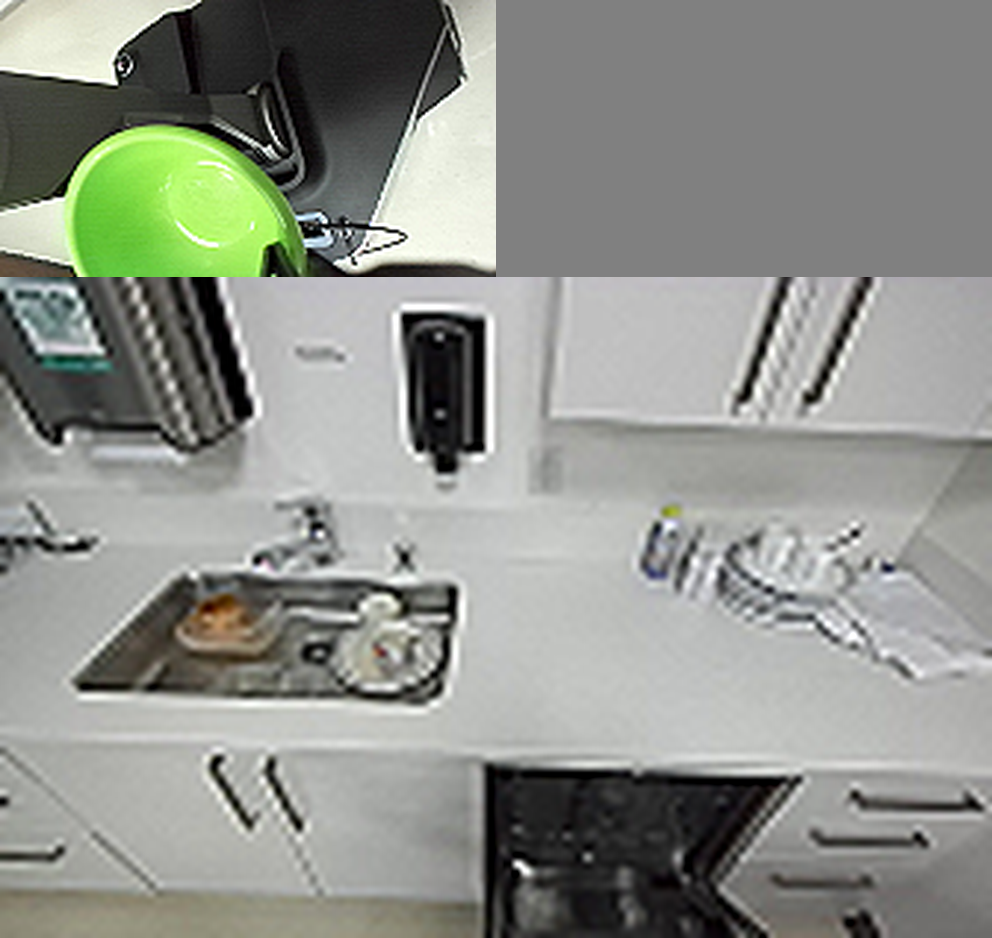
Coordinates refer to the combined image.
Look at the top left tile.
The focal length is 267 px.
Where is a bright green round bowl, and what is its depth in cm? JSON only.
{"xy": [187, 201], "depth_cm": 17.2}
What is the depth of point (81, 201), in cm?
15.1
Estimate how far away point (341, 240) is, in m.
0.388
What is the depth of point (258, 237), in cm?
15.8
